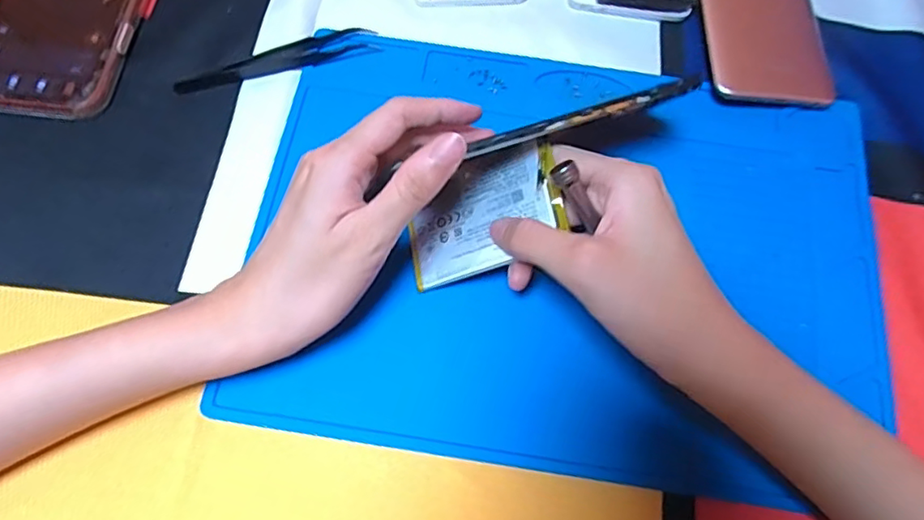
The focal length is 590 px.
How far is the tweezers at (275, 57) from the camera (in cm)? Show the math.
Edge pixels: (174, 84), (377, 33)
Real span across the line of sight: about 12.1 cm
Apparent span = sqrt((377 - 174)^2 + (84 - 33)^2) = 209 px
Distance from the camera = focal length * real span / apparent span = 590 * 12.1 / 209 = 34.2 cm
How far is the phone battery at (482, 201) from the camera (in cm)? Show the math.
Edge pixels: (410, 241), (560, 193)
Real span across the line of sight: about 7.6 cm
Apparent span = sqrt((560 - 410)^2 + (241 - 193)^2) = 157 px
Distance from the camera = focal length * real span / apparent span = 590 * 7.6 / 157 = 28.6 cm
